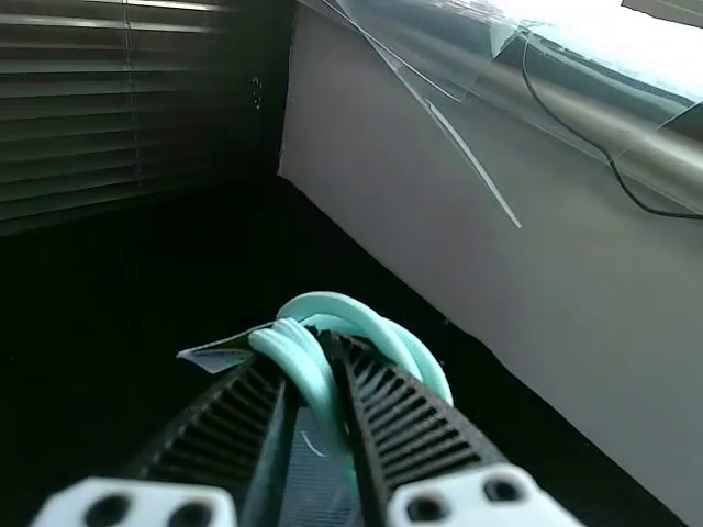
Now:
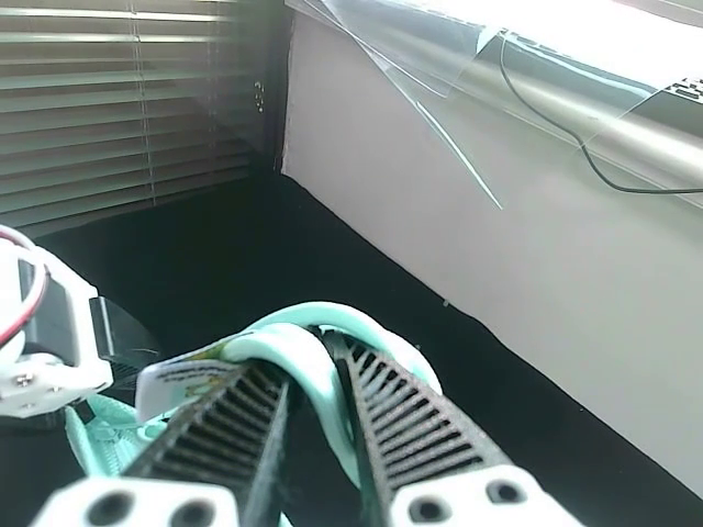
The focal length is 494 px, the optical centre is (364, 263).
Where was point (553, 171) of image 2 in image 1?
[572, 187]
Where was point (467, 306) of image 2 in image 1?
[470, 326]
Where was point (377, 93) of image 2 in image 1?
[383, 95]
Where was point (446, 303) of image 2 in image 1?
[447, 321]
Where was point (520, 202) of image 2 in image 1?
[534, 218]
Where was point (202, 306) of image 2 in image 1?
[186, 316]
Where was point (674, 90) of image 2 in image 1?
out of view
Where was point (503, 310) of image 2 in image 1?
[509, 332]
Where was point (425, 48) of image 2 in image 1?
[439, 48]
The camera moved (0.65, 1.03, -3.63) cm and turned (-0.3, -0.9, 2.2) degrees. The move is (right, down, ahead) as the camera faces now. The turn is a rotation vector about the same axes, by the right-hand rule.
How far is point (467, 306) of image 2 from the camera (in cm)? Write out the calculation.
Same point in image 1: (470, 326)
Lens distortion: small
With the camera's turn undone = (470, 326) rotated by (0.3, 0.9, -2.2) degrees = (480, 319)
Disparity in x = 480 - 467 = 13 px
Pixels from centre = 480 - 364 = 116 px
Depth = (focal length × move right - pixels from centre × move ahead) / disparity = (494 × 0.65 - 116 × (-3.63)) / 13 = (321.1 - (-421.08)) / 13 = 742.18 / 13 = 57.1 cm
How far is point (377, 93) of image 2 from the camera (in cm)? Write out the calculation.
Same point in image 1: (383, 95)
Lens distortion: small
With the camera's turn undone = (383, 95) rotated by (0.3, 0.9, -2.2) degrees = (384, 91)
Disparity in x = 384 - 377 = 7 px, too small to triangulate
Depth by eye ≈ 56.6 cm
